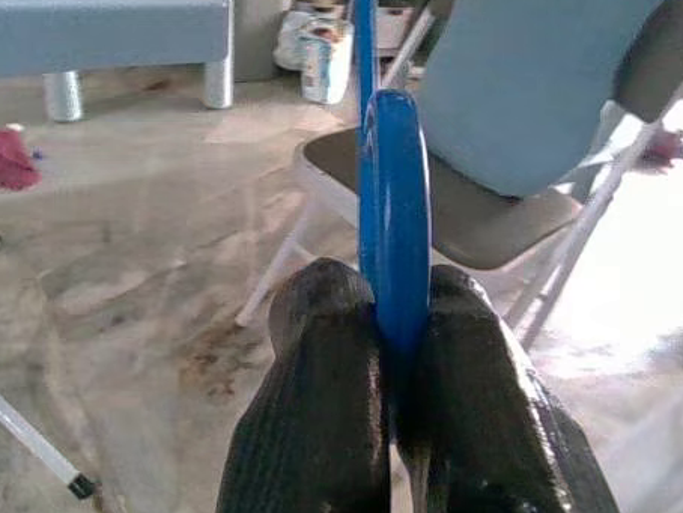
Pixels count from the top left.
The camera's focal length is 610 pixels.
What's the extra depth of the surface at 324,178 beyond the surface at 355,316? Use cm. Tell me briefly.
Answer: by 81.5 centimeters
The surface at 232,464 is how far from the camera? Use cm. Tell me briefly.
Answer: 6.5 centimeters, roughly.
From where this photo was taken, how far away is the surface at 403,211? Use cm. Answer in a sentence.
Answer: That's 7.9 centimeters.
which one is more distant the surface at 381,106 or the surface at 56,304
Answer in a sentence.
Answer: The farther one is the surface at 56,304.
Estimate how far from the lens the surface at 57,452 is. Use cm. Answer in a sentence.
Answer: That's 85.8 centimeters.
